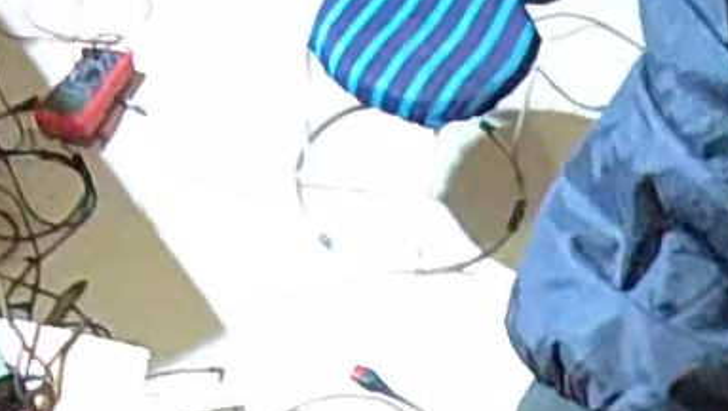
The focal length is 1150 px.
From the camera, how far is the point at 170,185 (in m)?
1.696

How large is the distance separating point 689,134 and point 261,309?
1220 millimetres

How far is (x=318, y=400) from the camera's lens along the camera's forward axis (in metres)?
1.475

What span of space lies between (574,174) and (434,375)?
110.4 centimetres

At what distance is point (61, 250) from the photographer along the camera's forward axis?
1.585 meters

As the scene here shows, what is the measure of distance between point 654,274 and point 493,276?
4.082 ft

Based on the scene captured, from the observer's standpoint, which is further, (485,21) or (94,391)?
(485,21)

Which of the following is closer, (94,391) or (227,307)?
(94,391)

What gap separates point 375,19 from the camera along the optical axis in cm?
147.6

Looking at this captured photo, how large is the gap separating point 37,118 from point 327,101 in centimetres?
44.1

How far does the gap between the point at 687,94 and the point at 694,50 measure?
1.6cm

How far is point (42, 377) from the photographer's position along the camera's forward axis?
1142 millimetres

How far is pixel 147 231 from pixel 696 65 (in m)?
1.322

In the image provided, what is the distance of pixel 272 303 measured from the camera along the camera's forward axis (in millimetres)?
1580

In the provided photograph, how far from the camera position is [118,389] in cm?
122.5

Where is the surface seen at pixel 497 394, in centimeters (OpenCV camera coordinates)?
(17.1, 24.4, 150.2)

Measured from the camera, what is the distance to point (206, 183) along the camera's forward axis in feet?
5.583

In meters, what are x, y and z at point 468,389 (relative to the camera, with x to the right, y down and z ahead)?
(0.135, 0.237, 1.503)

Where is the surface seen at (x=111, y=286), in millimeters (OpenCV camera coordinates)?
(-343, 110, 1559)

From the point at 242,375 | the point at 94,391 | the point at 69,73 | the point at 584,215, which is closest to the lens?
the point at 584,215

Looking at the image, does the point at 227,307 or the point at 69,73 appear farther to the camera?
the point at 69,73

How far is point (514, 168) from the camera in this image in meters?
1.775

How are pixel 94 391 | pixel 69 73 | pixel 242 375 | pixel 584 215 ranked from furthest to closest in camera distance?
pixel 69 73 → pixel 242 375 → pixel 94 391 → pixel 584 215
